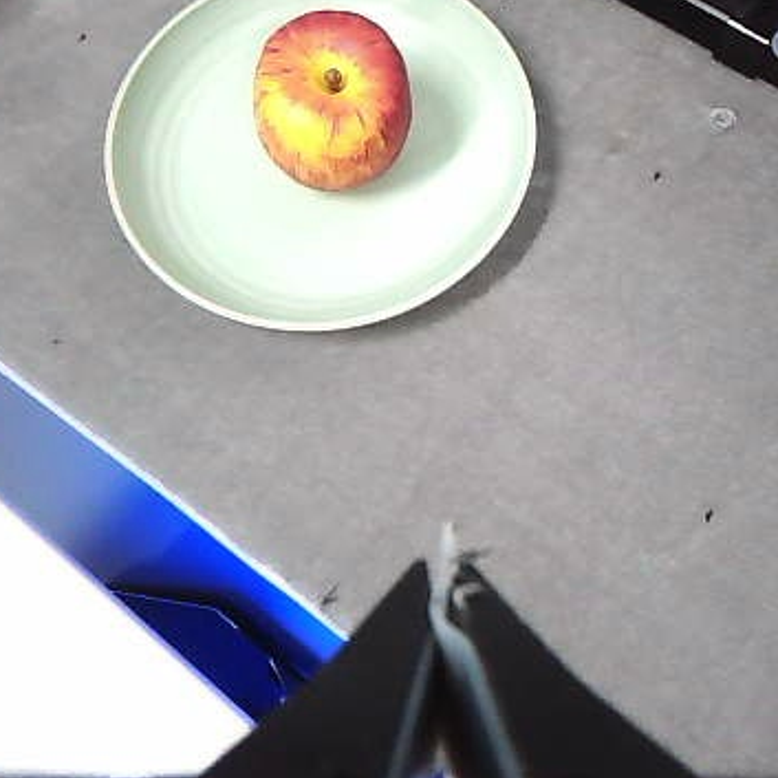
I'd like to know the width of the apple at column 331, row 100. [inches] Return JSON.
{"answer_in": 2.6}

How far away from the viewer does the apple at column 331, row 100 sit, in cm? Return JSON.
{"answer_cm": 41.6}

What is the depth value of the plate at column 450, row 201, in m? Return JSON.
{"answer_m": 0.463}

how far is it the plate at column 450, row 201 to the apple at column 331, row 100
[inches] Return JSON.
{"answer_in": 3.0}

